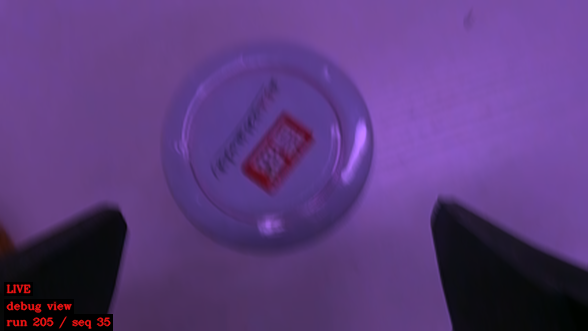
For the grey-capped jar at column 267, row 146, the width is 60 millimetres.
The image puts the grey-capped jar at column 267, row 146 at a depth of 152 millimetres.
